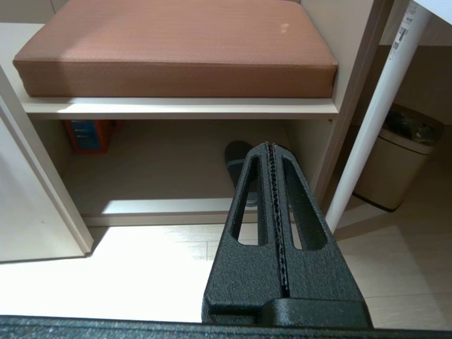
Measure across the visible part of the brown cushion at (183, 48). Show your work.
Real span ≈ 68.7 cm
Edge pixels: (21, 48), (328, 49)
Span in the image = √((328 - 21)² + (49 - 48)²) = 307 px
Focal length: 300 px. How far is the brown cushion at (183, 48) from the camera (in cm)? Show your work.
Depth = focal length · real span / span in the image = 300 · 68.7 / 307 = 67.1 cm
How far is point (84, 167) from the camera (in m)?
1.03
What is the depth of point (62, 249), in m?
0.83
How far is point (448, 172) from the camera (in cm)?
119.9
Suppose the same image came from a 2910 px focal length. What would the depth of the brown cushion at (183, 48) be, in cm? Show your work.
Depth = focal length · real span / span in the image = 2910 · 68.7 / 307 = 651.2 cm
